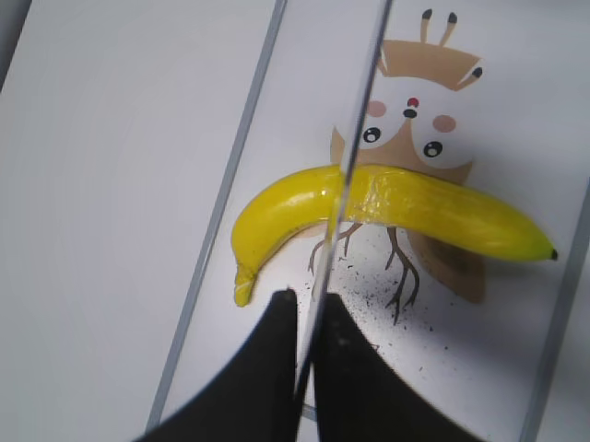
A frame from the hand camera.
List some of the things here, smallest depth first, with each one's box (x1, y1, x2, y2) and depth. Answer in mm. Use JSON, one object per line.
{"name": "yellow banana", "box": [231, 165, 557, 307], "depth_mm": 243}
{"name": "white deer print mat", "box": [166, 0, 590, 440], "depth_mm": 276}

